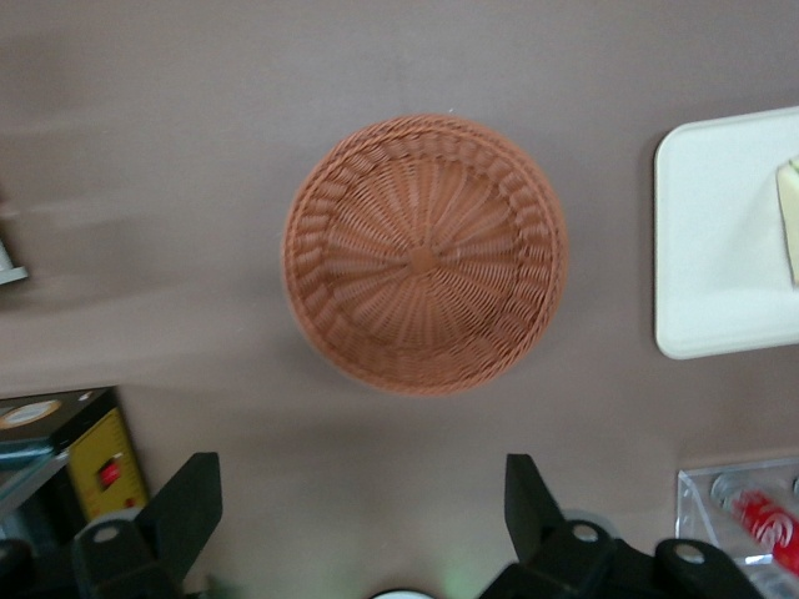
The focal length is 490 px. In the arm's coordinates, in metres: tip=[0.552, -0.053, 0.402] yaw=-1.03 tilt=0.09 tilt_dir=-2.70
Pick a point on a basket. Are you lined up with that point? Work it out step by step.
Basket: pixel (425, 257)
Where the gripper would land: (392, 263)
Offset right in the image ≈ 0.036 m
Offset up in the image ≈ 0.007 m
Image right, in the arm's axes = (cos(yaw), sin(yaw)) = (cos(-1.03), sin(-1.03)) = (0.515, -0.857)
Image up, in the arm's axes = (-sin(yaw), cos(yaw)) = (0.857, 0.515)
Move = offset right × image right + offset up × image up = 0.036 × (0.515, -0.857) + 0.007 × (0.857, 0.515) = (0.025, -0.027) m
Goal = tip + move = (0.552, -0.053) + (0.025, -0.027) = (0.577, -0.080) m
Length of the move = √(0.025² + (-0.027)²) = 0.037 m
Lined up (within 0.02 m)? 0.037 ≥ 0.02, so no
